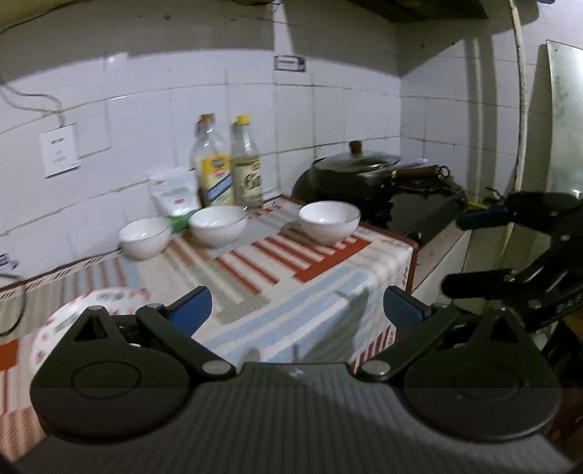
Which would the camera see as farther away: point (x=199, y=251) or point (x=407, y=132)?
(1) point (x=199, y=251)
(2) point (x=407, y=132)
(2)
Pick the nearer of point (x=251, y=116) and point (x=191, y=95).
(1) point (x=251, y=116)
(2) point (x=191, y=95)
(2)
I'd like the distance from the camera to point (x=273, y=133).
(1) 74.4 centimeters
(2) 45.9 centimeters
(1)
